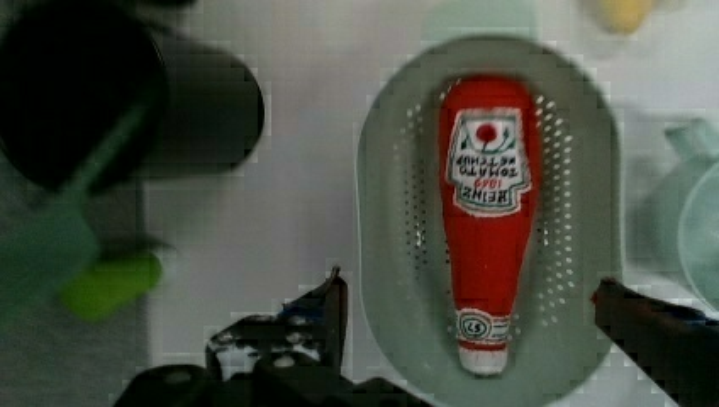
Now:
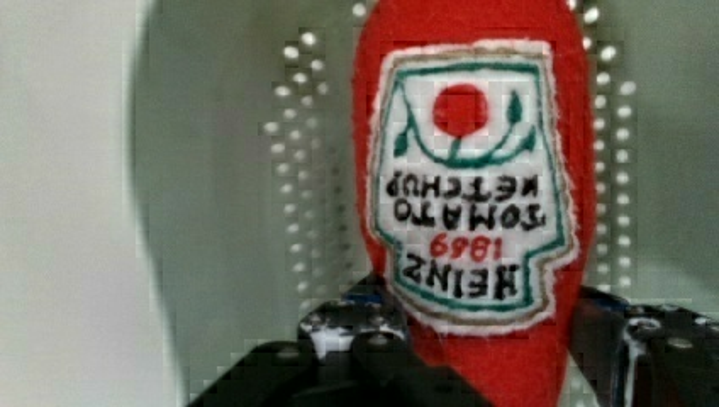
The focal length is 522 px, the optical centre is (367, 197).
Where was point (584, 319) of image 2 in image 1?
on the gripper
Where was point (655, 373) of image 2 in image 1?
on the gripper
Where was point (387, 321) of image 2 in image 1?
on the gripper
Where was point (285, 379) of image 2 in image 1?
on the gripper
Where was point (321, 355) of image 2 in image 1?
on the gripper
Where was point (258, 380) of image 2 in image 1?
on the gripper
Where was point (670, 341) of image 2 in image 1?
on the gripper
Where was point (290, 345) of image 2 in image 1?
on the gripper
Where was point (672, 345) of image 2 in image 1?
on the gripper
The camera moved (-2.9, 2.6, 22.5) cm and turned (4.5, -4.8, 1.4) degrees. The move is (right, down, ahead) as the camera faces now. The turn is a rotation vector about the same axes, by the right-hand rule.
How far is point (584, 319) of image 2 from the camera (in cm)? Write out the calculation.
In image 1: it moves with the camera, so can't triangulate
Estimated depth ≈ 14.1 cm
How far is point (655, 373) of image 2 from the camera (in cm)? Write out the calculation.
In image 1: it moves with the camera, so can't triangulate
Estimated depth ≈ 10.5 cm
